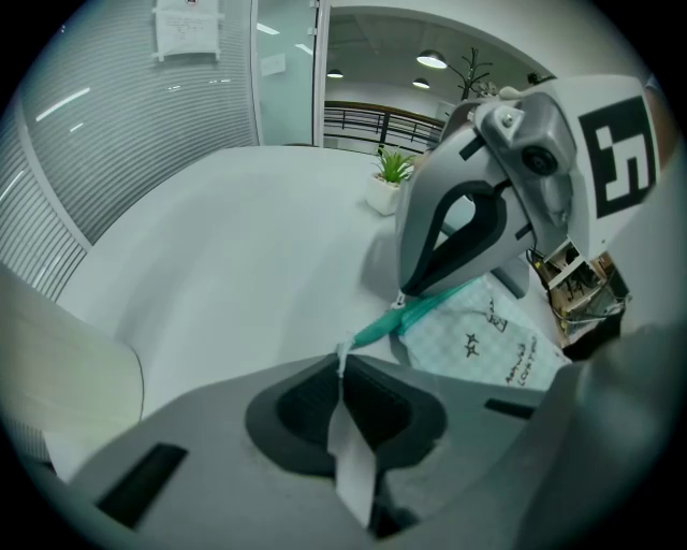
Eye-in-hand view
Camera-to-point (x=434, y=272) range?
10.8 centimeters
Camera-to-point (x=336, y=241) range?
17.8 centimeters
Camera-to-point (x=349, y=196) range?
24.1 centimeters
